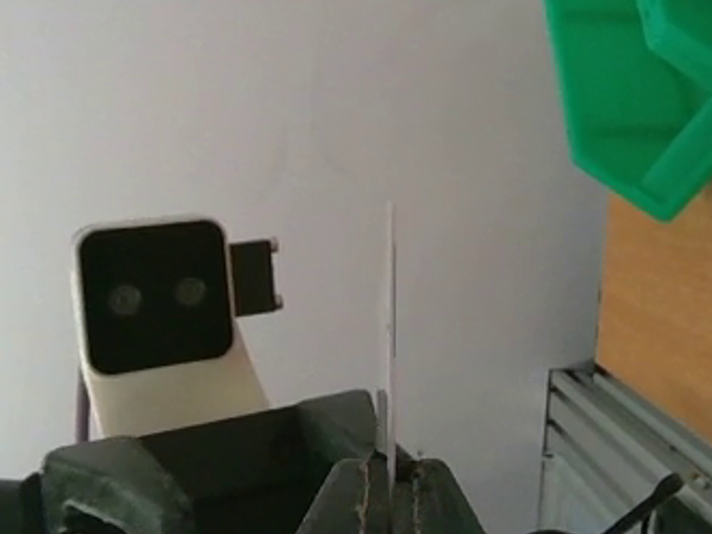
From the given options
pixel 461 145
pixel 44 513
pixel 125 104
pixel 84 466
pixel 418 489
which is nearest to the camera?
pixel 418 489

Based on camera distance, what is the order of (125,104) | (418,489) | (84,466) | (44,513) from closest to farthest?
(418,489) < (84,466) < (44,513) < (125,104)

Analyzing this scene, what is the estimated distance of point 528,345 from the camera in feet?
2.399

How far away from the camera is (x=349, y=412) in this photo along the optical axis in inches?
8.58

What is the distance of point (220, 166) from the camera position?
663 millimetres

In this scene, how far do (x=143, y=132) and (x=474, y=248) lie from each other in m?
0.282

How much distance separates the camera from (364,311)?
2.315 feet

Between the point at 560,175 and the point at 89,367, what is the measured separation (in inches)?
20.89

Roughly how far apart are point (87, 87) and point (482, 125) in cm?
31.1

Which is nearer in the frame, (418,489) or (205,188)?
(418,489)

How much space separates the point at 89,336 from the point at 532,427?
1.874 ft

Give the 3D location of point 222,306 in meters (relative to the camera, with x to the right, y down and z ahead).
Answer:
(-0.039, 0.011, 0.251)

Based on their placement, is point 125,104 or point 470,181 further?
point 470,181

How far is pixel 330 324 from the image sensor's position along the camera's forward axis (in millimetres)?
704

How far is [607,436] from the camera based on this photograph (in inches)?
24.62

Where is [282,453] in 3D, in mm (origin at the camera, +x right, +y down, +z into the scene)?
(-20, 50, 233)

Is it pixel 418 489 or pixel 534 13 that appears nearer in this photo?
pixel 418 489

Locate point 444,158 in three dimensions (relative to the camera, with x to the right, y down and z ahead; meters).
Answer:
(0.072, -0.089, 0.686)

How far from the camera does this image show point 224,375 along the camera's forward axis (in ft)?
0.833

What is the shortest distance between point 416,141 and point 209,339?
456 millimetres

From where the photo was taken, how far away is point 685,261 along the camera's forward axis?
520 mm

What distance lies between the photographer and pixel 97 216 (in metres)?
0.654

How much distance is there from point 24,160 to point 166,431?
471 mm
